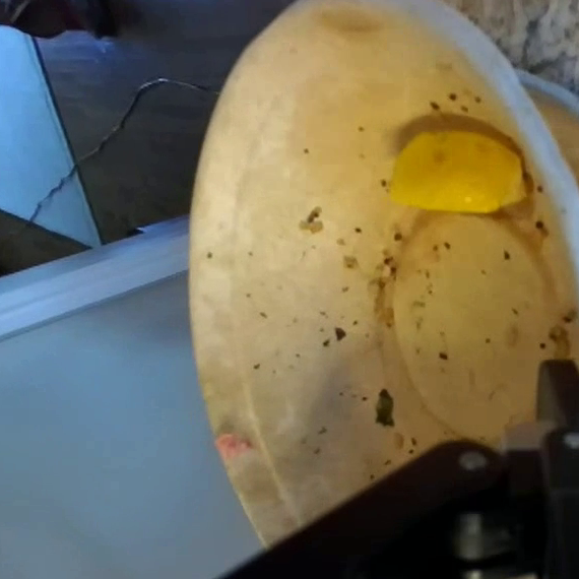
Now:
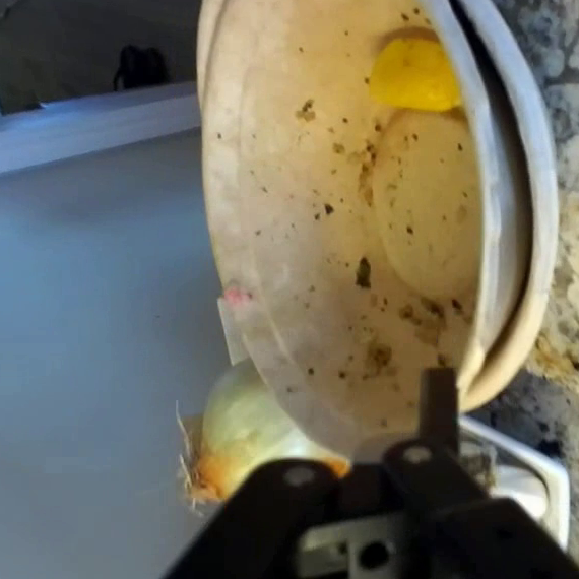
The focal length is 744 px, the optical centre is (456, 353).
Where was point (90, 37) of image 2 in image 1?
[176, 160]
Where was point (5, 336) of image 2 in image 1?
[123, 457]
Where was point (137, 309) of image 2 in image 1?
hidden
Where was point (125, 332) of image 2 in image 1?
hidden
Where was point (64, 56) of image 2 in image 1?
[153, 179]
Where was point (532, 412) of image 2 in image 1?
out of view
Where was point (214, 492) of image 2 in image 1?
out of view
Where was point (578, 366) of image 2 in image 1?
out of view
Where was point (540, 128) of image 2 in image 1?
out of view
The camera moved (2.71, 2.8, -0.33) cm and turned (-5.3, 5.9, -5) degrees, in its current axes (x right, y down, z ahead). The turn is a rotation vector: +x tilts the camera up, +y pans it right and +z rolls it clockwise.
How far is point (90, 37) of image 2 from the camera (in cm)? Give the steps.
In image 1: (176, 160)
Lens distortion: small
With the camera's turn undone = (176, 160) rotated by (5.3, -5.9, 5) degrees = (97, 44)
Disparity in x = 97 - 90 = 7 px, too small to triangulate
Depth ≈ 266.7 cm
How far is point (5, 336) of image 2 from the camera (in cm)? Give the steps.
In image 1: (123, 457)
Lens distortion: small
With the camera's turn undone = (123, 457) rotated by (5.3, -5.9, 5) degrees = (24, 357)
Disparity in y = 357 - 336 = 21 px
Pixels from centre = 357 - 353 = 4 px
Depth = (focal length · move down - pixels from centre · move ahead) / disparity = (744 · 2.8 - 4 · (-0.33)) / 21 = (2083.2 - (-1.32)) / 21 = 2084.52 / 21 = 99.3 cm
